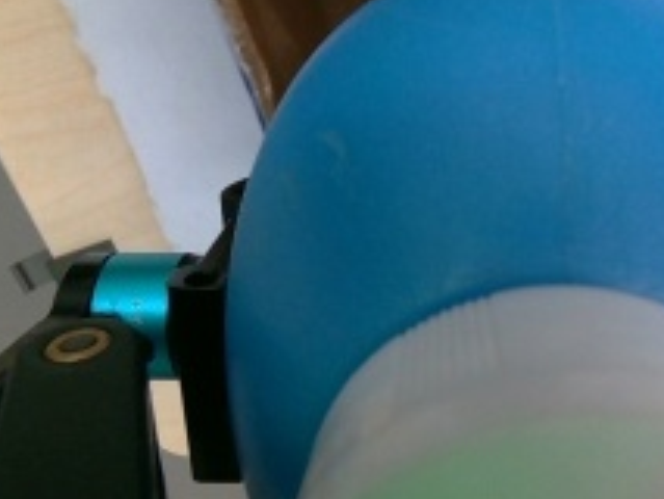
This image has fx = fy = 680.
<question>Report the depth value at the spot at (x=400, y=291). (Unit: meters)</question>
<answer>~0.078 meters</answer>
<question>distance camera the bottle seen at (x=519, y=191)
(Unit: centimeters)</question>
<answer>~7.6 centimeters</answer>
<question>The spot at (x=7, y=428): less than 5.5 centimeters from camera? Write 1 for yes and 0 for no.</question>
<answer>0</answer>
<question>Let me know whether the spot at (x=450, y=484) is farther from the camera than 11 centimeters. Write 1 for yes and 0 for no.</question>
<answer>0</answer>
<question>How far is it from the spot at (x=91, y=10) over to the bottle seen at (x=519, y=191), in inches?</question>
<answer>~13.1 inches</answer>
